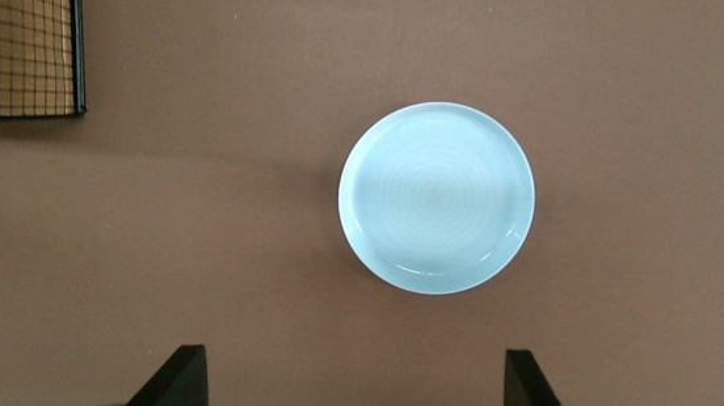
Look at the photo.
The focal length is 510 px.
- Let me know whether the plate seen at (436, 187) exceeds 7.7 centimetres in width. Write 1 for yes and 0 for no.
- 1
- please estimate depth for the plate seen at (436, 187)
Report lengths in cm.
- about 49.2 centimetres
